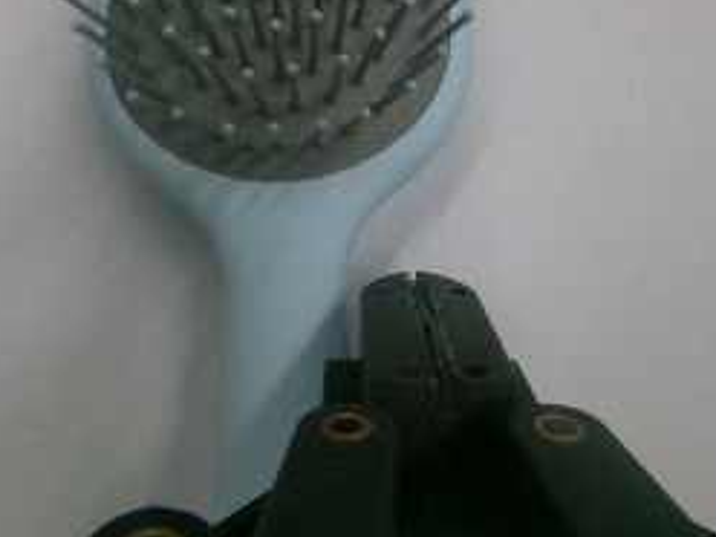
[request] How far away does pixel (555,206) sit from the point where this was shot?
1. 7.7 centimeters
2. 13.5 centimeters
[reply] 2. 13.5 centimeters
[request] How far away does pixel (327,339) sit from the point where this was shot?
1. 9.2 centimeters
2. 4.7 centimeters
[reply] 1. 9.2 centimeters
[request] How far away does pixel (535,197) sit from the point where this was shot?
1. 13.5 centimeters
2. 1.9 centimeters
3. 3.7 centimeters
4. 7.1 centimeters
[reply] 1. 13.5 centimeters
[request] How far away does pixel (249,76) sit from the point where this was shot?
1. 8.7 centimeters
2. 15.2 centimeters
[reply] 1. 8.7 centimeters
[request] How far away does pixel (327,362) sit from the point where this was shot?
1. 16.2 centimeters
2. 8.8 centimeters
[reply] 2. 8.8 centimeters
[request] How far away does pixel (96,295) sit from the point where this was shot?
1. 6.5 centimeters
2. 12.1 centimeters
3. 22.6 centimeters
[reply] 2. 12.1 centimeters
